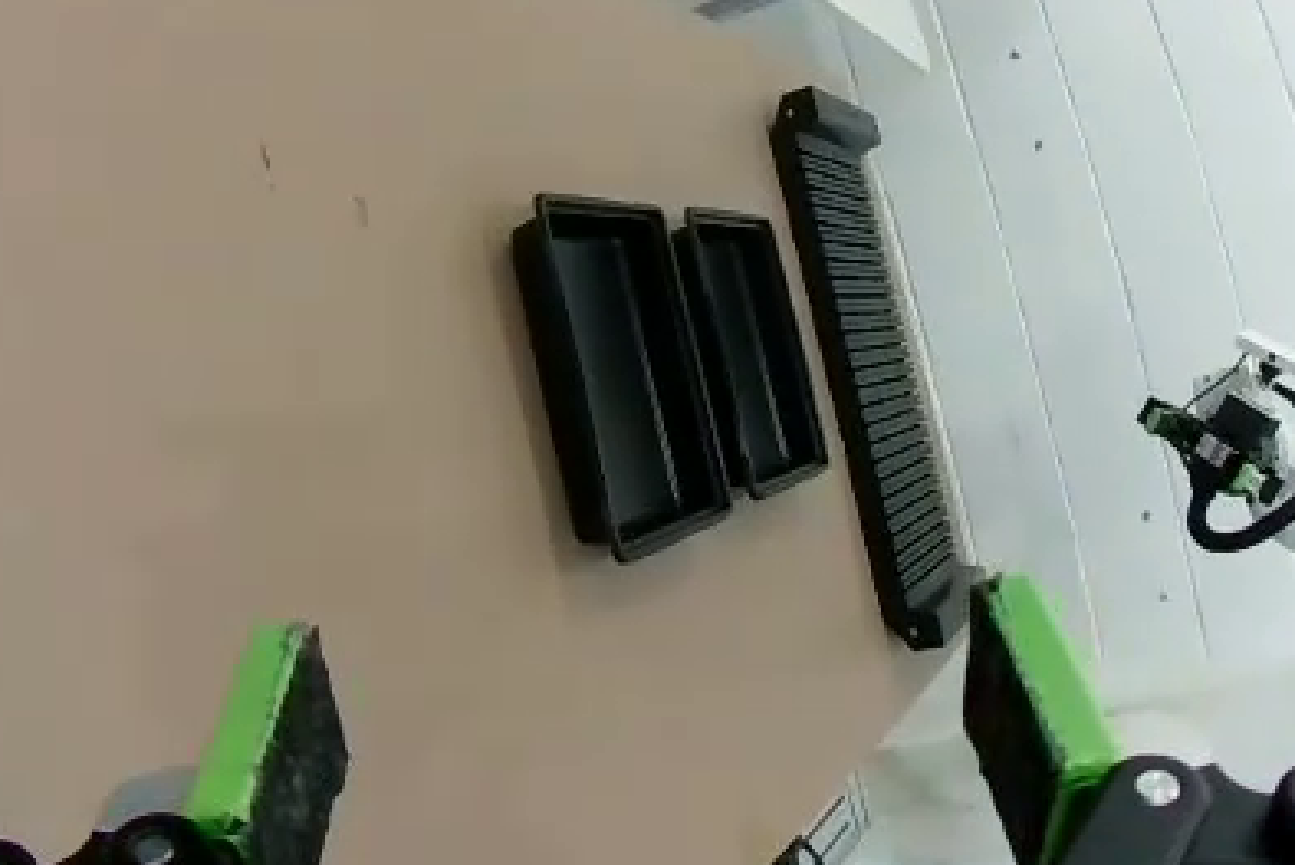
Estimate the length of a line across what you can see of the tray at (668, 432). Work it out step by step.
Real span ≈ 18.8 cm
Edge pixels: (579, 197), (659, 547)
Span in the image = √((659 - 579)² + (547 - 197)²) = 359 px
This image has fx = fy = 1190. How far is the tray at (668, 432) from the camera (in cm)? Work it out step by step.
Distance = focal length × real span / span in the image = 1190 × 18.8 / 359 = 62.3 cm
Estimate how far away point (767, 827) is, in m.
0.670
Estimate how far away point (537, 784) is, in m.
0.499
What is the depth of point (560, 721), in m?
0.527
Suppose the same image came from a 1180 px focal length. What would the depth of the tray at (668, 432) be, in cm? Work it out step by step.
Distance = focal length × real span / span in the image = 1180 × 18.8 / 359 = 61.8 cm
